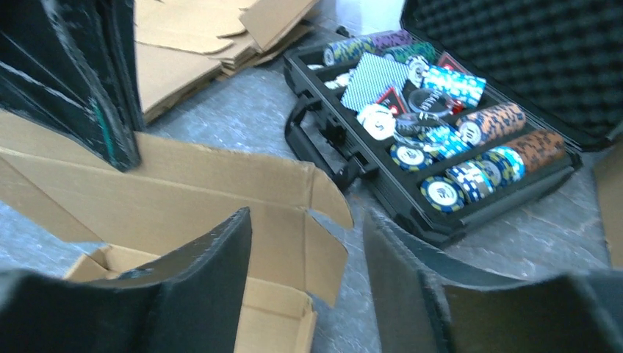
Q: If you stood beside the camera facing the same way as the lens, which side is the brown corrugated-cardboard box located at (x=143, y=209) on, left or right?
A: Left
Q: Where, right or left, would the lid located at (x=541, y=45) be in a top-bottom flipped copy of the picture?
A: Right
